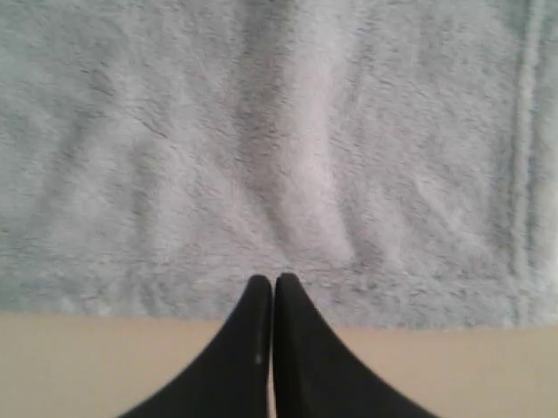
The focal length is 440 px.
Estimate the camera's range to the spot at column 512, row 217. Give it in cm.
It's roughly 17.3 centimetres from the lens.

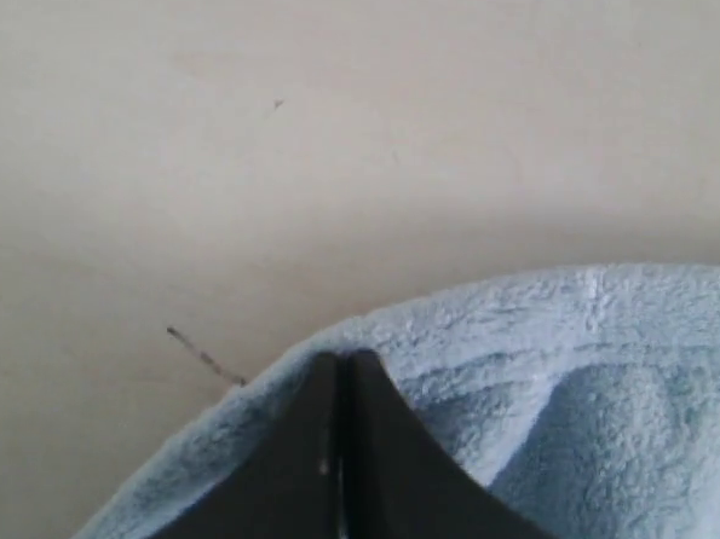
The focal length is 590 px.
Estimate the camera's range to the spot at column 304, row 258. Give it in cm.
It's roughly 13.4 centimetres from the lens.

